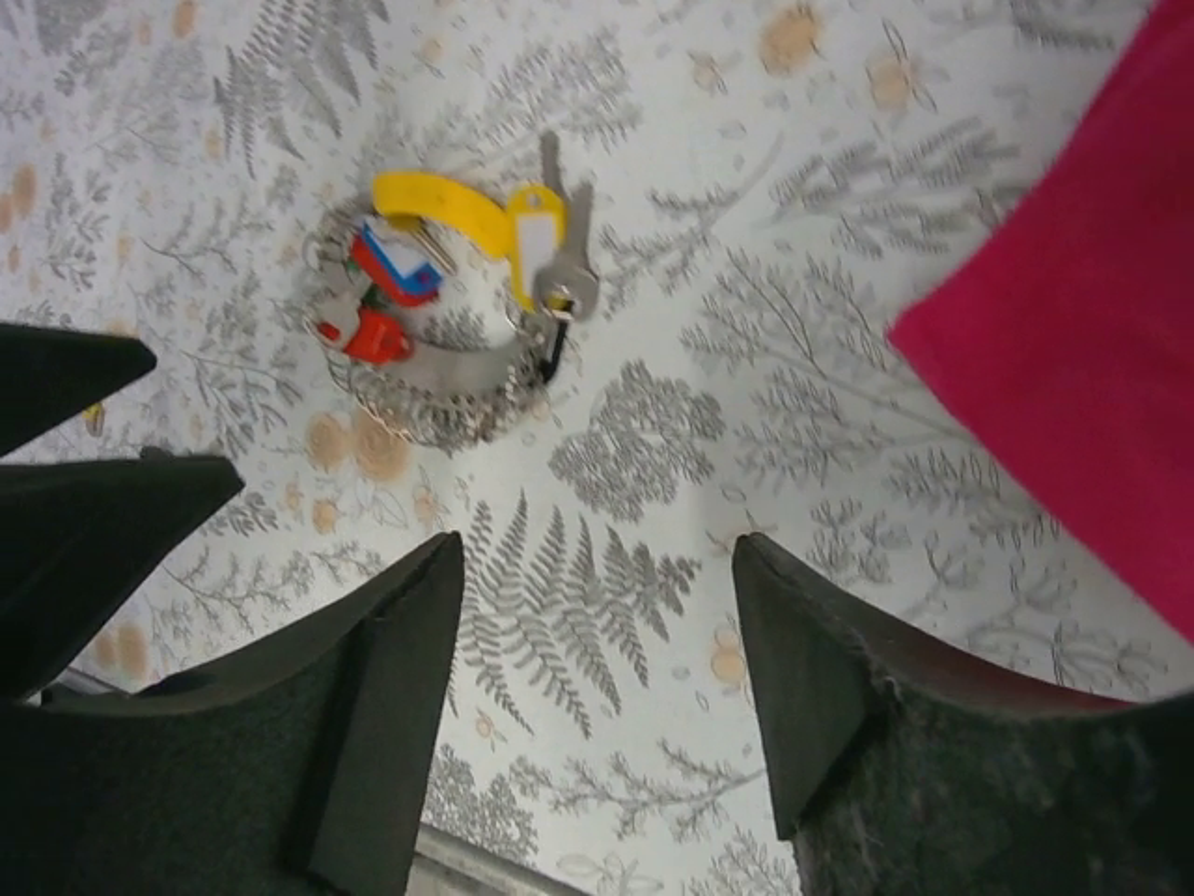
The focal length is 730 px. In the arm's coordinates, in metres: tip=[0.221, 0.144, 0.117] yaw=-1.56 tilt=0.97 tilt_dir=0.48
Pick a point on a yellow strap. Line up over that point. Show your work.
Yellow strap: pixel (420, 195)
Where the gripper would land: (788, 498)
Error right in the picture: about -0.151 m
Error up in the picture: about 0.121 m
Picture right, in the arm's axes = (cos(yaw), sin(yaw)) = (cos(-1.56), sin(-1.56)) = (0.011, -1.000)
Picture up, in the arm's axes = (-sin(yaw), cos(yaw)) = (1.000, 0.011)
Move = error right * picture right + error up * picture up = -0.151 * (0.011, -1.000) + 0.121 * (1.000, 0.011) = (0.119, 0.152) m
Goal = tip + move = (0.221, 0.144) + (0.119, 0.152) = (0.340, 0.296) m
Length of the move = sqrt(0.119^2 + 0.152^2) = 0.193 m
Lined up before moving (within 0.02 m)? 0.193 >= 0.02, so no
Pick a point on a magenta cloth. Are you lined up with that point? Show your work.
Magenta cloth: pixel (1055, 344)
Where the gripper would land: (788, 498)
Error right in the picture: about 0.075 m
Error up in the picture: about 0.045 m
Picture right, in the arm's axes = (cos(yaw), sin(yaw)) = (cos(-1.56), sin(-1.56)) = (0.011, -1.000)
Picture up, in the arm's axes = (-sin(yaw), cos(yaw)) = (1.000, 0.011)
Move = error right * picture right + error up * picture up = 0.075 * (0.011, -1.000) + 0.045 * (1.000, 0.011) = (0.046, -0.075) m
Goal = tip + move = (0.221, 0.144) + (0.046, -0.075) = (0.267, 0.069) m
Length of the move = sqrt(0.046^2 + (-0.075)^2) = 0.088 m
Lined up (within 0.02 m)? 0.088 >= 0.02, so no
